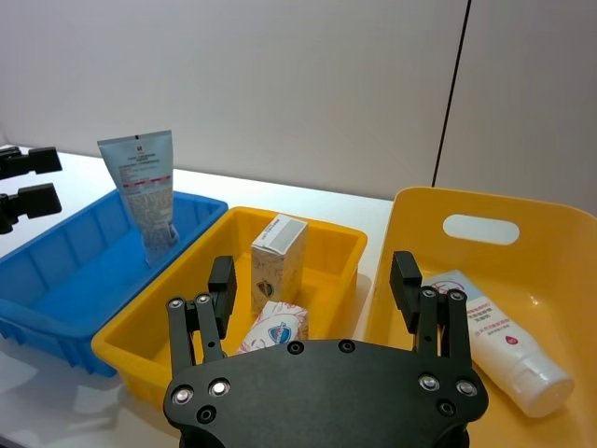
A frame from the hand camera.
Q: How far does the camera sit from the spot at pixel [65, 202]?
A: 63 centimetres
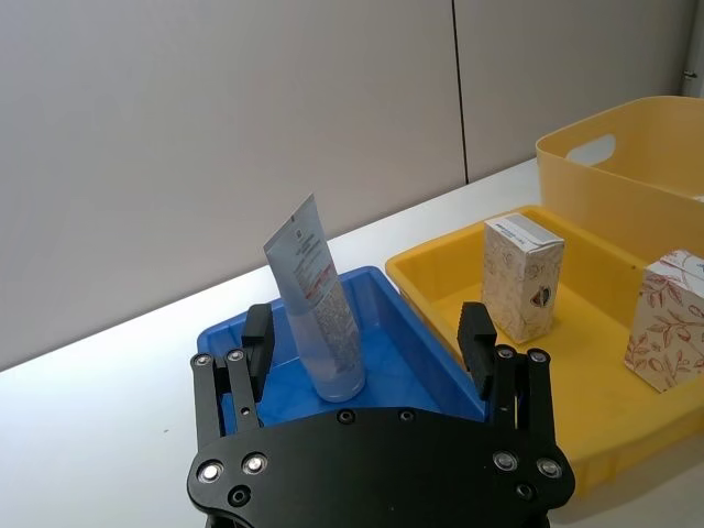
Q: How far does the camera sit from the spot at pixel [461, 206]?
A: 63 centimetres
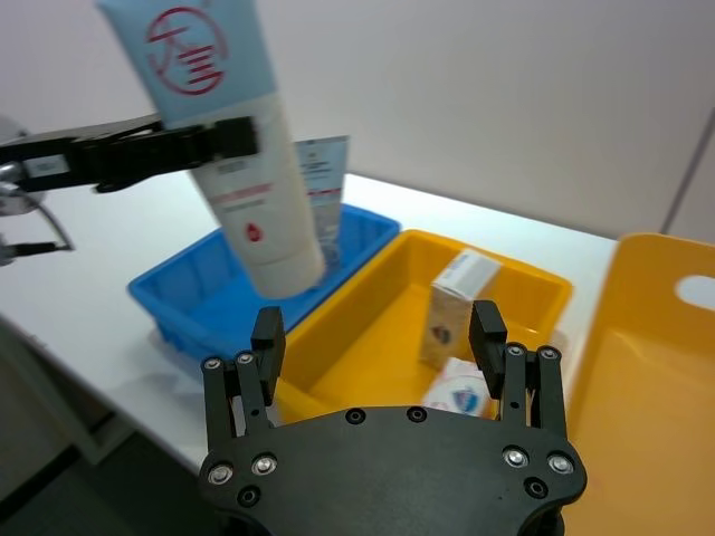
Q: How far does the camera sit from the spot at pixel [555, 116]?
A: 51 centimetres
